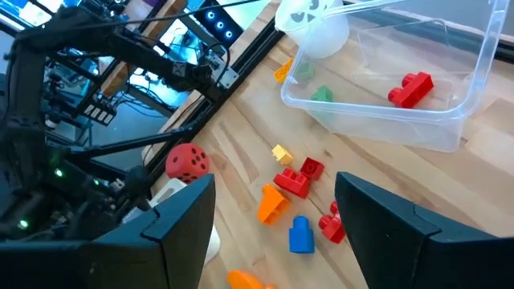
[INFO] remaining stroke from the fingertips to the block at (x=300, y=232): 259 millimetres
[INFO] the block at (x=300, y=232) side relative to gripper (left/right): Right
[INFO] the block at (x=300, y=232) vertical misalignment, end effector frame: Down 234 millimetres
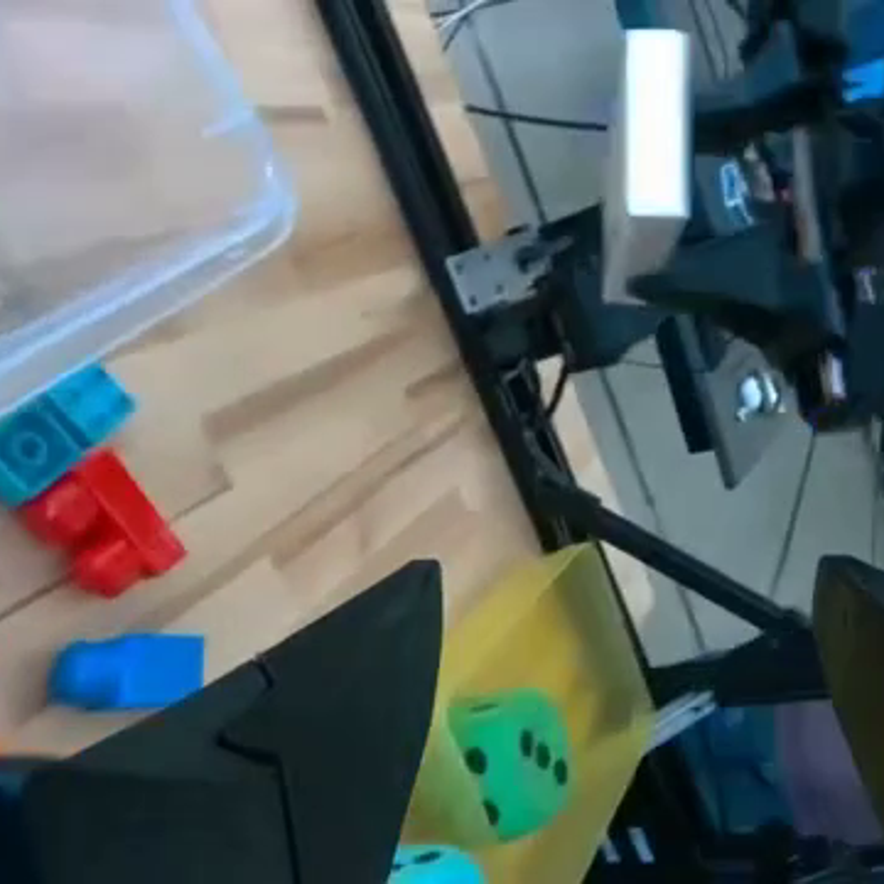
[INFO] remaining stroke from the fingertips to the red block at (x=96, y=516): 228 millimetres
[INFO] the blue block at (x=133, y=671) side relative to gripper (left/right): Left
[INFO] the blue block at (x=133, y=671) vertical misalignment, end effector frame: Down 156 millimetres
